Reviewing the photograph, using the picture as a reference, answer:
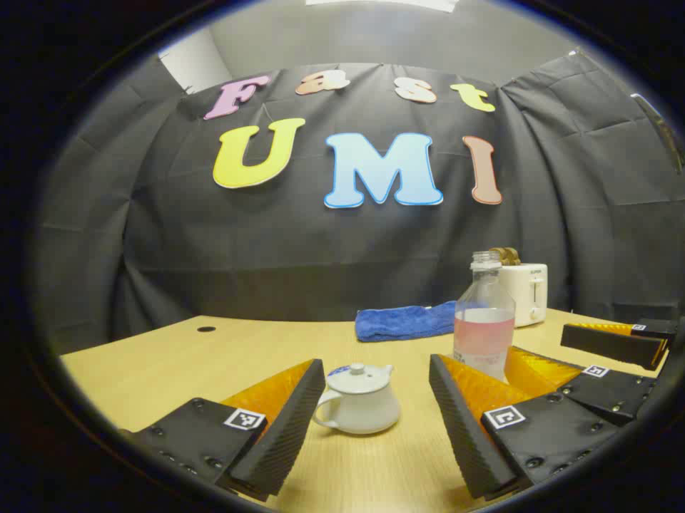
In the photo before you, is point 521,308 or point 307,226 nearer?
point 521,308

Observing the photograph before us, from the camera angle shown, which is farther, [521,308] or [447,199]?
[447,199]

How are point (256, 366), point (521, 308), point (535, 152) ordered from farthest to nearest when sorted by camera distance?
point (535, 152)
point (521, 308)
point (256, 366)

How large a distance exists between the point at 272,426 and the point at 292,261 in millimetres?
630

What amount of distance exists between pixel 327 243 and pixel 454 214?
41.5 cm

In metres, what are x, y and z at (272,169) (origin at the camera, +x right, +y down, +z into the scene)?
(-0.243, -0.335, 0.699)

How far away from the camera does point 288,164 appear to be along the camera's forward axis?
712 mm

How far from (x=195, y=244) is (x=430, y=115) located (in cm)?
105.3

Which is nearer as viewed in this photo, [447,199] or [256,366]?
[256,366]

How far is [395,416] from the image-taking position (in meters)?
0.170

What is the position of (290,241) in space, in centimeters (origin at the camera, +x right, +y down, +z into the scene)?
(-16.1, -5.4, 68.3)

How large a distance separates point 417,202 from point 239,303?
0.680 metres

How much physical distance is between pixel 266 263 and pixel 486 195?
79.1 cm

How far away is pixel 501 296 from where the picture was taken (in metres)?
0.185

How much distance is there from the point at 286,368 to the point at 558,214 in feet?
3.644

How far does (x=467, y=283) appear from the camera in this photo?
64.1 cm

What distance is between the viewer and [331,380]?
0.177 meters

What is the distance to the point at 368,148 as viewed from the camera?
27.64 inches

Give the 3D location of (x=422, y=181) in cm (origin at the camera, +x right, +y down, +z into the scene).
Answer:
(25.5, -28.4, 67.7)

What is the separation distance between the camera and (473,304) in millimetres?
192

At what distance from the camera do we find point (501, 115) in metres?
0.682

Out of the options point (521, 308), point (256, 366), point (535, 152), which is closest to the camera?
point (256, 366)

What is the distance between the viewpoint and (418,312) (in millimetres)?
582
